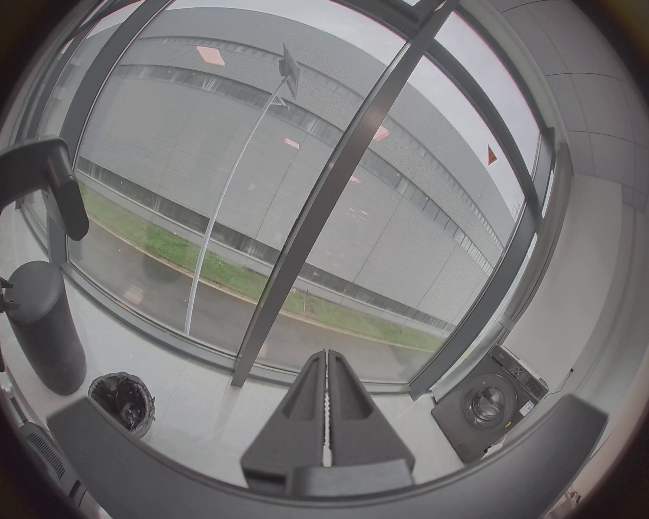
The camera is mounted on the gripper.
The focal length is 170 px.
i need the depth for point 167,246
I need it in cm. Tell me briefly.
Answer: The distance between the lens and point 167,246 is 63.9 centimetres.
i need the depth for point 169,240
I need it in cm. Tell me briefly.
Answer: The distance between the lens and point 169,240 is 63.5 centimetres.
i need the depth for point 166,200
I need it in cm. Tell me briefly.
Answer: The distance between the lens and point 166,200 is 58.2 centimetres.
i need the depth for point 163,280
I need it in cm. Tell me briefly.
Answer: The distance between the lens and point 163,280 is 67.8 centimetres.
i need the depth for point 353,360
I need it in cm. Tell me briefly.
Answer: The distance between the lens and point 353,360 is 103.4 centimetres.
